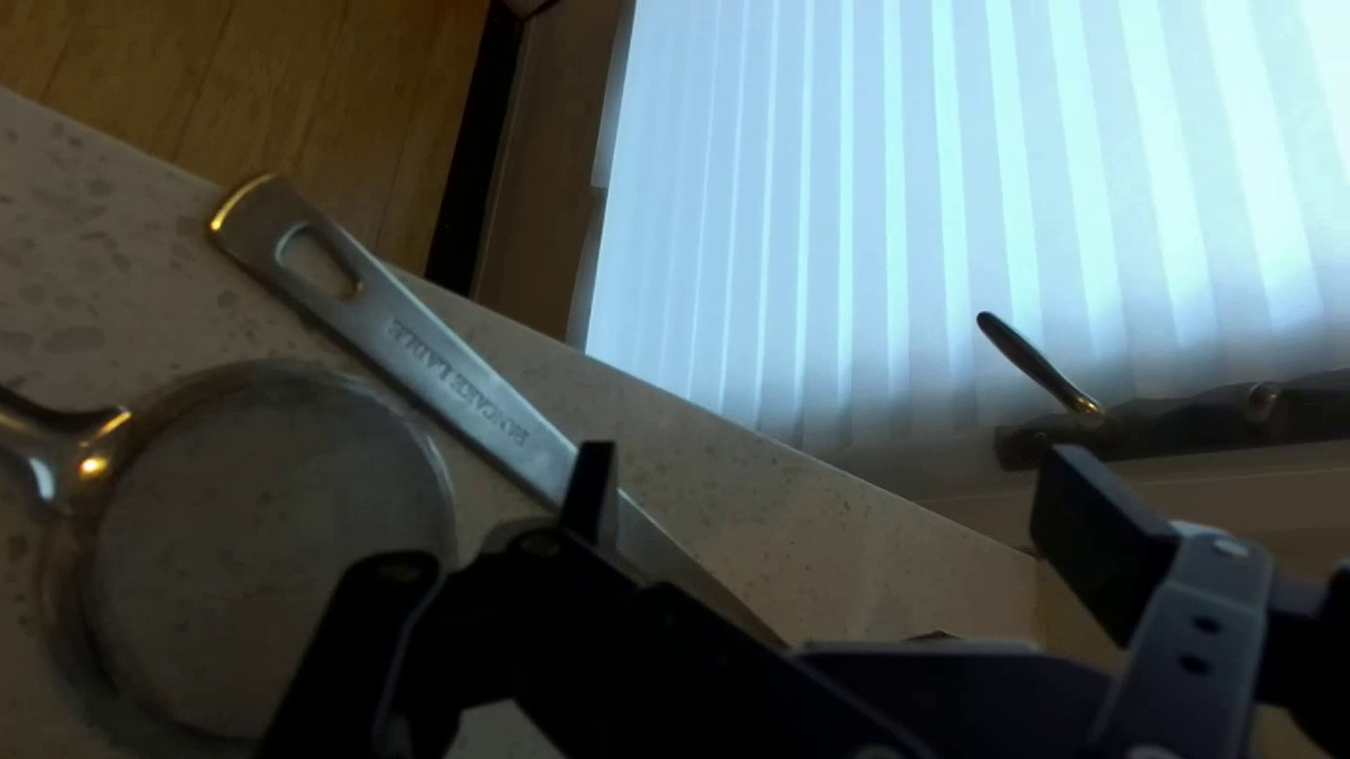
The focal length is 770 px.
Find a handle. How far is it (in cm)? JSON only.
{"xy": [1019, 351], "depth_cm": 54.5}
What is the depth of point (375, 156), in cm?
119.4
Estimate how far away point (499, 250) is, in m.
1.209
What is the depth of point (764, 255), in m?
0.804
